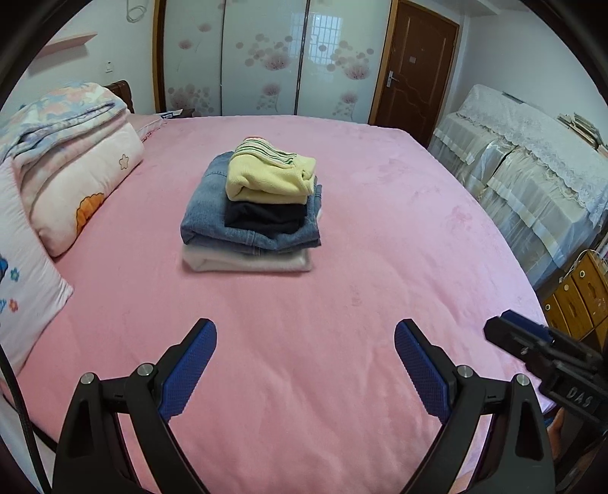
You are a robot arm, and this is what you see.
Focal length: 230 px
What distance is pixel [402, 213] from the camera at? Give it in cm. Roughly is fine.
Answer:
Approximately 66 centimetres
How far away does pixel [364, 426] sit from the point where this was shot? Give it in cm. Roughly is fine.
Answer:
Approximately 28 centimetres
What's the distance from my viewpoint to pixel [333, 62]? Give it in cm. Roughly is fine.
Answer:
Approximately 149 centimetres
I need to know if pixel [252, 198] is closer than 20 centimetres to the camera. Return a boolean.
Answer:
False
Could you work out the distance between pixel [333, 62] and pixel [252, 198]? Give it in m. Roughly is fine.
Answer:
Approximately 1.97 metres
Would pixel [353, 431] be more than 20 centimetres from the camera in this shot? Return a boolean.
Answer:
True
